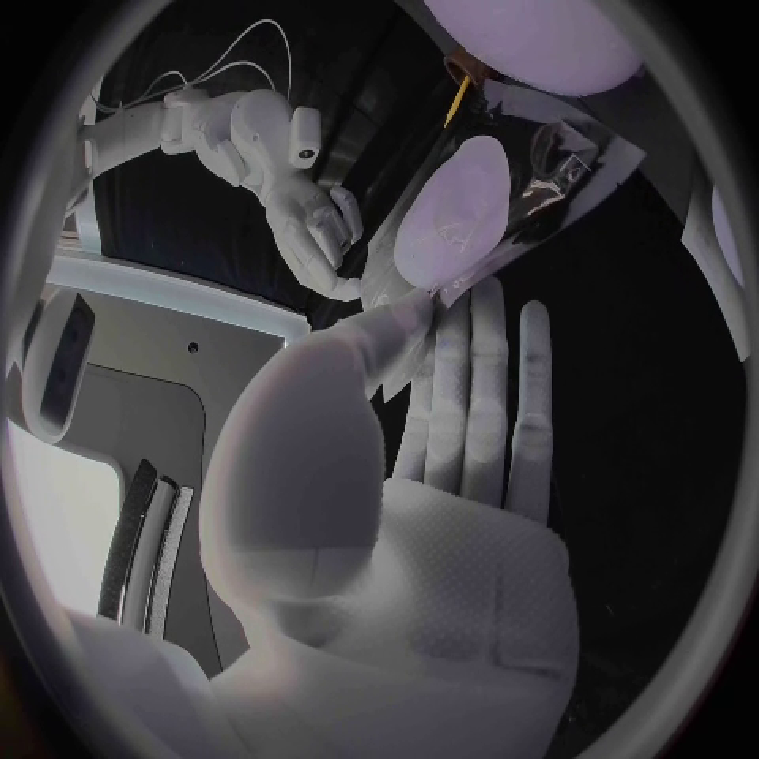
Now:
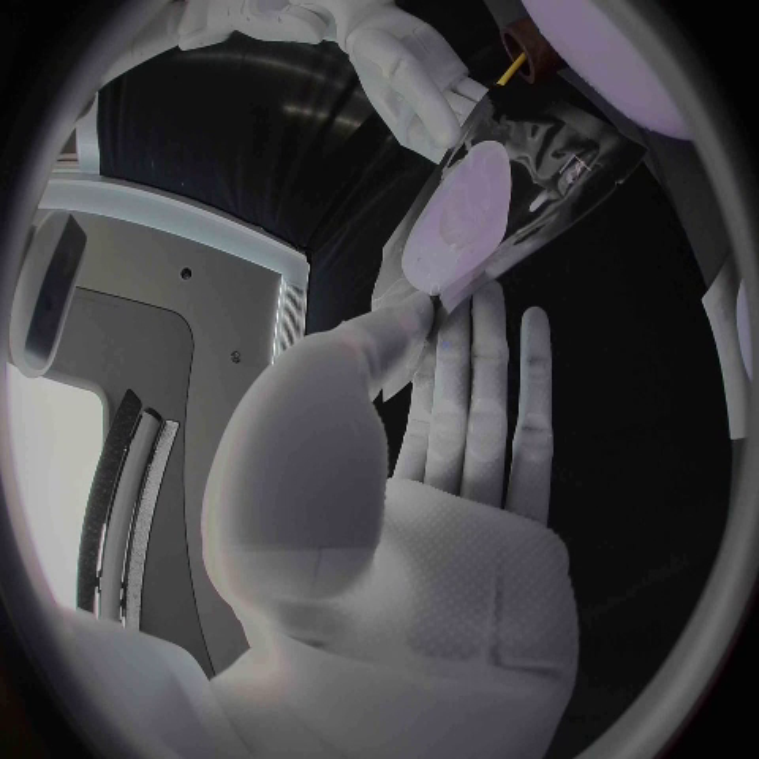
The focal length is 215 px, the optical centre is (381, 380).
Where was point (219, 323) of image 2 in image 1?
[228, 391]
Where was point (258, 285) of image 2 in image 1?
[263, 352]
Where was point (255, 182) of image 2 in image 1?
[251, 255]
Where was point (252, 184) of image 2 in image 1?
[248, 257]
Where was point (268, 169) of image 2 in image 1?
[261, 242]
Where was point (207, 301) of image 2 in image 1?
[216, 371]
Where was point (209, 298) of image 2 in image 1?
[217, 368]
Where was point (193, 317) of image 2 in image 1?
[204, 387]
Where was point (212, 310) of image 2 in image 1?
[221, 379]
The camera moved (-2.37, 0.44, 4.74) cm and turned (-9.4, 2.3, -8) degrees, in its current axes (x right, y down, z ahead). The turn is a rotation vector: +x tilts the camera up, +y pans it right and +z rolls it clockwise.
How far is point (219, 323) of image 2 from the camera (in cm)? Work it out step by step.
Match in image 1: (228, 391)
Lens distortion: too large to triangulate
Depth ≈ 103.9 cm
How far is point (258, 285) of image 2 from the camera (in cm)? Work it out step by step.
Match in image 1: (263, 352)
Lens distortion: too large to triangulate
Depth ≈ 121.6 cm
